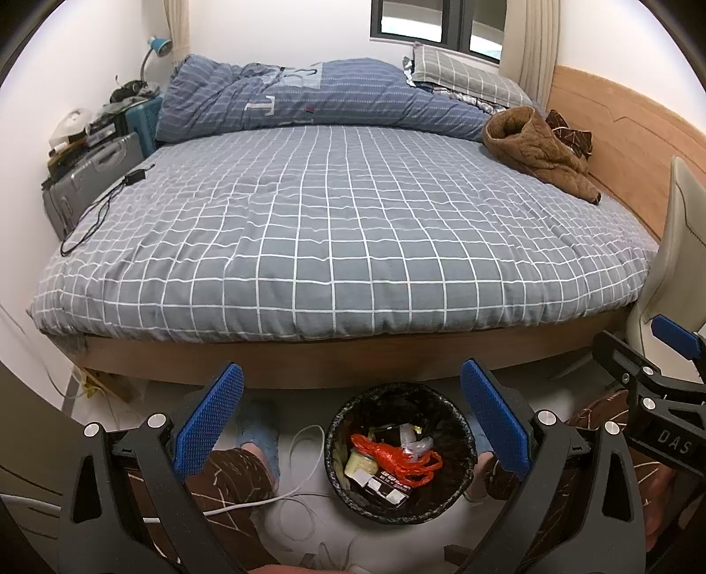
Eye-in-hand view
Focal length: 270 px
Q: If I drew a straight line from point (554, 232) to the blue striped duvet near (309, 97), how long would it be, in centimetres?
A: 96
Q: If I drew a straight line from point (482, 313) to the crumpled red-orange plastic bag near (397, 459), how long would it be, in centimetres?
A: 38
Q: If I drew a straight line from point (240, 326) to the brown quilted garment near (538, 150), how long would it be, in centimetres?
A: 98
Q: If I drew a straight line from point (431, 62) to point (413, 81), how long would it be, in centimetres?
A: 14
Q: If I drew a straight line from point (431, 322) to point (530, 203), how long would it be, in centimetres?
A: 47
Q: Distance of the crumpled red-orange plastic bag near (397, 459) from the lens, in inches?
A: 20
